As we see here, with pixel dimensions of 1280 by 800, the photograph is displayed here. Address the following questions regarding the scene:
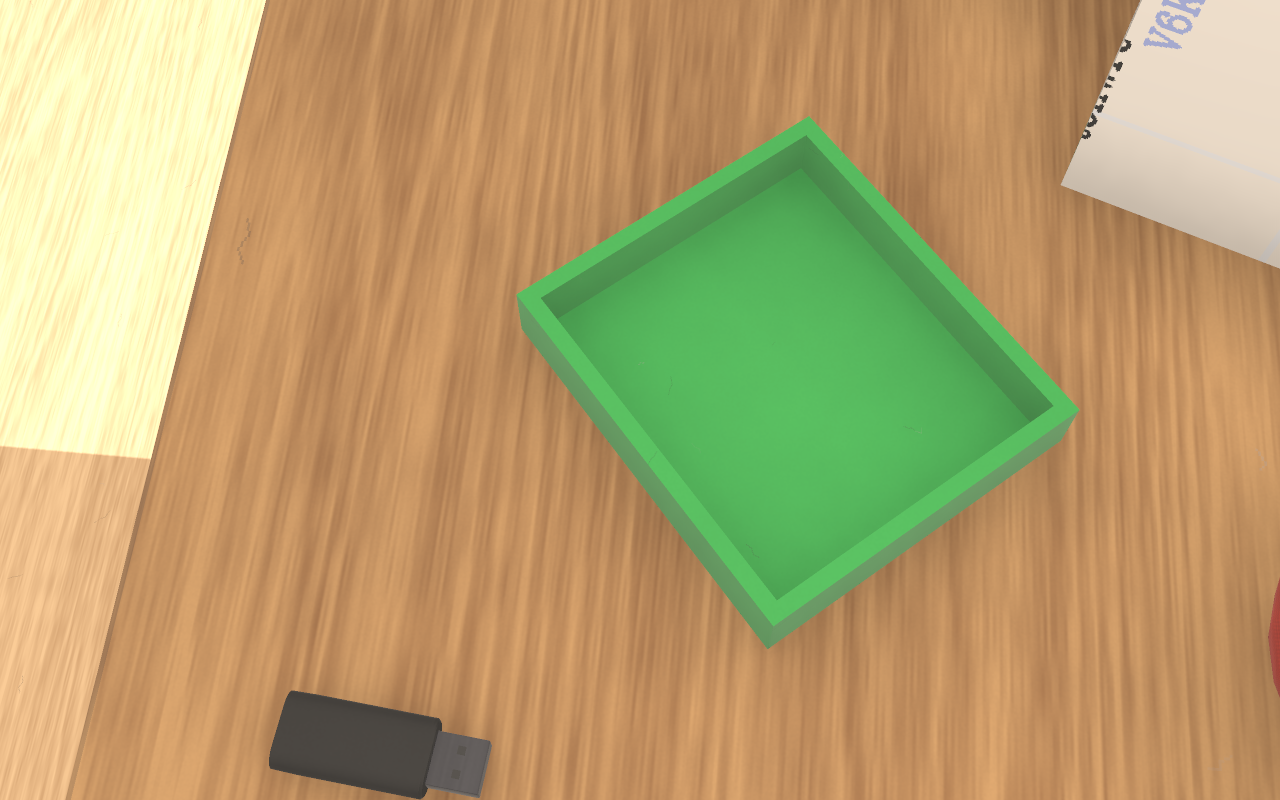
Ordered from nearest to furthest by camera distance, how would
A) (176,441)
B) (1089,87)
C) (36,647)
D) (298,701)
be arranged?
(298,701) < (176,441) < (1089,87) < (36,647)

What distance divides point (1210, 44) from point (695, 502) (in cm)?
15.4

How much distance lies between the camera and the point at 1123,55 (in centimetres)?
35.5

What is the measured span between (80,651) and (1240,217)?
88.6 cm

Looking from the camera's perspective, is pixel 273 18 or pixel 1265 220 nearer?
pixel 1265 220

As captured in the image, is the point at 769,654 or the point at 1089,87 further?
the point at 1089,87

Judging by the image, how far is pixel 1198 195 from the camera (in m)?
0.38

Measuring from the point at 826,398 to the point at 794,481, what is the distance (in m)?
0.02

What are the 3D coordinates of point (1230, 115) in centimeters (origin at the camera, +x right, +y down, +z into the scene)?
(13.7, -6.6, 35.6)

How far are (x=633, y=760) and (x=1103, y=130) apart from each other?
0.628 ft

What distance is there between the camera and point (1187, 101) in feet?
1.18

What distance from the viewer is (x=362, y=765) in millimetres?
333

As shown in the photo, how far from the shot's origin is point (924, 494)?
14.39 inches

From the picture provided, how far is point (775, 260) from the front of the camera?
0.39m

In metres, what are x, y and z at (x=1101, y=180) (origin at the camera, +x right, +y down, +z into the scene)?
(0.119, -0.057, 0.396)

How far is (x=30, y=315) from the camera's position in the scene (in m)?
1.17

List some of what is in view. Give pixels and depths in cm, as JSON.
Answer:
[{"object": "tray", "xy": [792, 376], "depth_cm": 37.9}]

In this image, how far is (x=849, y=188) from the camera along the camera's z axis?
0.39m
